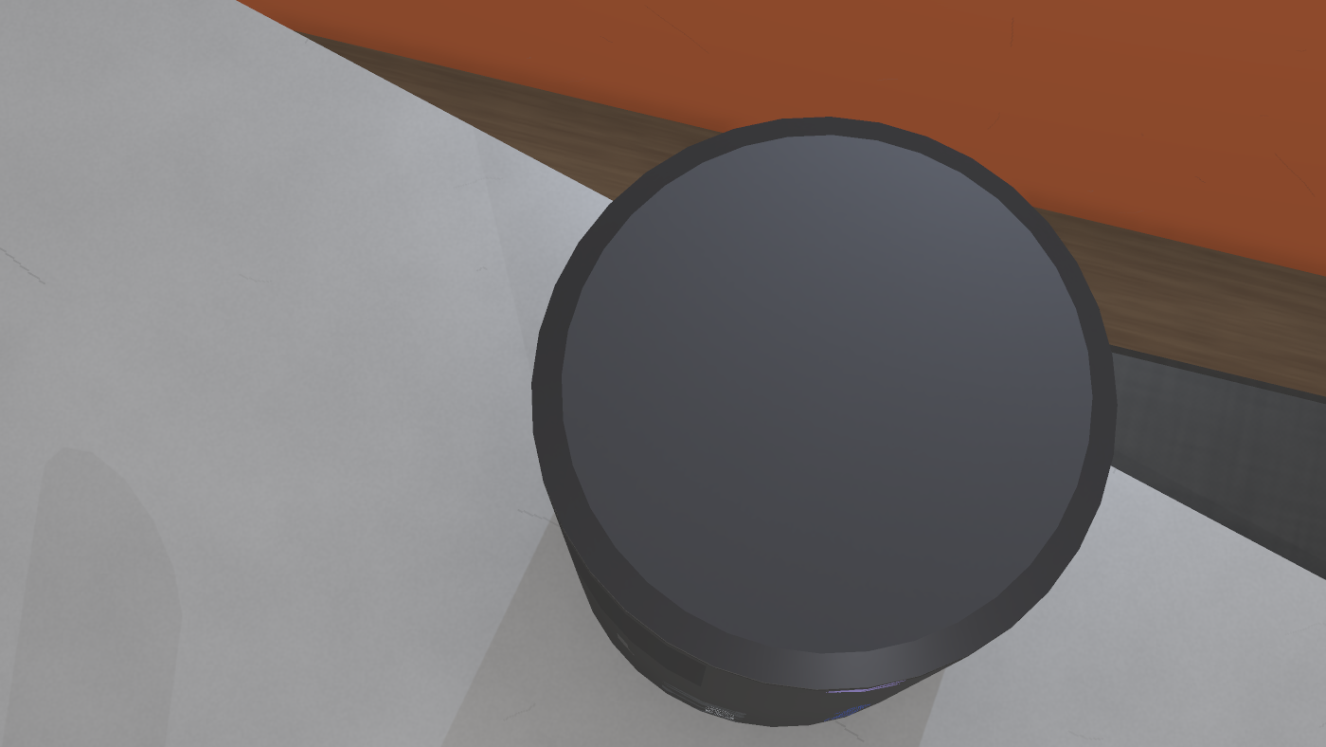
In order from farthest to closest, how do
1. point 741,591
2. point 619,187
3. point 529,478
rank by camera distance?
point 619,187 > point 529,478 > point 741,591

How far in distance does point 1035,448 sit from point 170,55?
0.667 ft

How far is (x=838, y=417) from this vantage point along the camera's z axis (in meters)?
0.236

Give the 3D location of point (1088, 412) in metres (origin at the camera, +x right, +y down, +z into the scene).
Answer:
(0.053, 0.005, 0.236)

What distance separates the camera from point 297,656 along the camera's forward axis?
338mm

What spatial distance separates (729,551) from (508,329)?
12.9 centimetres

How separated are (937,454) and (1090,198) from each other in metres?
0.975

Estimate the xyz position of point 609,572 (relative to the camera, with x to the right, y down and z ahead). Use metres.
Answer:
(-0.007, 0.024, 0.234)

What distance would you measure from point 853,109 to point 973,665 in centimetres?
82.2

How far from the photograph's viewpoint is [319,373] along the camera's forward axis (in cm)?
35.0

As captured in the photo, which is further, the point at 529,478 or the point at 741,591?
the point at 529,478

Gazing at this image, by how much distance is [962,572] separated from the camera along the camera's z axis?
0.759 feet

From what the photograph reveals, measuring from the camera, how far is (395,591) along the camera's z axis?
34.1 centimetres

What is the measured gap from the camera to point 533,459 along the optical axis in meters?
0.346

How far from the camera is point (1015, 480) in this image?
9.21 inches

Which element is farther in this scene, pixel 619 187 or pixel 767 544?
pixel 619 187

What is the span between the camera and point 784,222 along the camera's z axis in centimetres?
24.1
